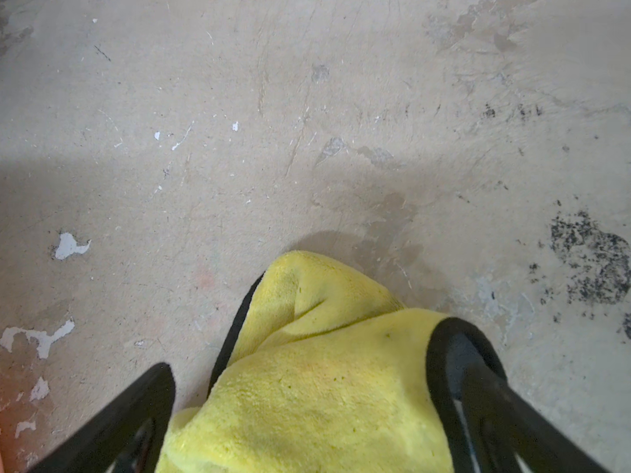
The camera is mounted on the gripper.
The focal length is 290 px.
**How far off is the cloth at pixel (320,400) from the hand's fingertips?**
7.0 cm

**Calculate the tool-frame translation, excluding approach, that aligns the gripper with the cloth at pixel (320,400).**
0.3 cm right / 6.2 cm down

